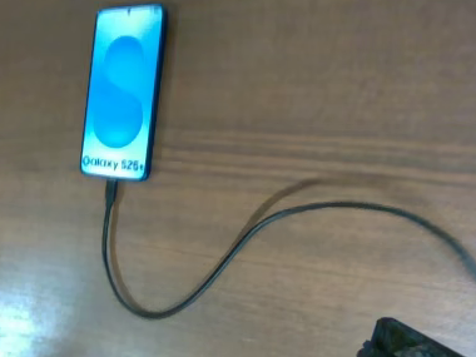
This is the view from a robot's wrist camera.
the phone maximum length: 15.8 centimeters.
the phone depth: 37.4 centimeters.
